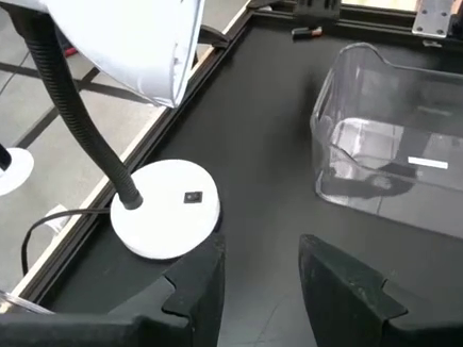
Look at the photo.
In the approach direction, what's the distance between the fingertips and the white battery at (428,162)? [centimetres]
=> 33.1 centimeters
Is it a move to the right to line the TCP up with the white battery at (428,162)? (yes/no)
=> yes
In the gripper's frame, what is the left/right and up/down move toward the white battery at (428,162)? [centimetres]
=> right by 24.1 centimeters / down by 5.8 centimeters
